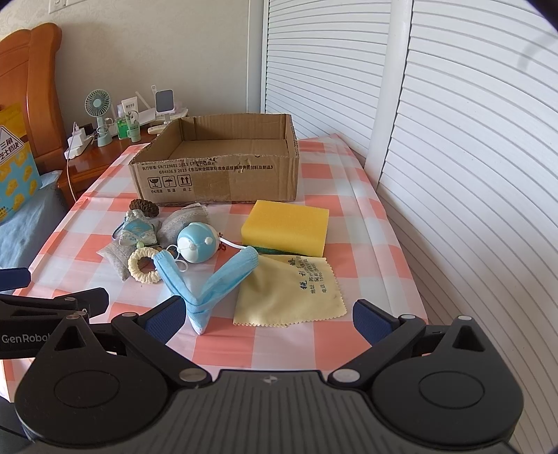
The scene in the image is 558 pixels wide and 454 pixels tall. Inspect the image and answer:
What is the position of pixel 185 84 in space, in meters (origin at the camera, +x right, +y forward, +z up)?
(-0.361, 0.914, 0.650)

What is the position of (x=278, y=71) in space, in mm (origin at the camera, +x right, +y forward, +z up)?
(28, 840, 636)

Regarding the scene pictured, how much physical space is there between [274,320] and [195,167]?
232mm

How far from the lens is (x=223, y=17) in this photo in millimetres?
762

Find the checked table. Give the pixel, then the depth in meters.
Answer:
(352, 213), 0.378 meters

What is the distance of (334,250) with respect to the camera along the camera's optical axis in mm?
321

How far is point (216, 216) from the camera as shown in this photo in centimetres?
37.2

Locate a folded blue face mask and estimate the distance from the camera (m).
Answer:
[209, 283], 0.222 m

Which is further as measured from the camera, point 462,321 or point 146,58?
point 146,58

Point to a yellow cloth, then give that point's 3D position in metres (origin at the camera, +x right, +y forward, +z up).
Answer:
(289, 293), at (0.019, 0.265, -0.056)

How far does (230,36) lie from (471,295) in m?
1.176

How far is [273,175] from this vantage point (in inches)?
14.13

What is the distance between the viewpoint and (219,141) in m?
0.546

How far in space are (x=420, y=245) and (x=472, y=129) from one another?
231mm

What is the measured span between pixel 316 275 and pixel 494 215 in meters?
0.272

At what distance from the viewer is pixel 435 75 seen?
0.281m

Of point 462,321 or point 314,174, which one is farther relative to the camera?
point 314,174

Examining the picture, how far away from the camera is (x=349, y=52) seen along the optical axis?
47.9 centimetres

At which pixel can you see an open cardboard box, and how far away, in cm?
[216, 175], 35.5 cm

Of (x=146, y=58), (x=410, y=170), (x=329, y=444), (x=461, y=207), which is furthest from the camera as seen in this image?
(x=146, y=58)

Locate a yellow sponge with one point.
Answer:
[286,227]

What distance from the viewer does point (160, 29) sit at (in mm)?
705
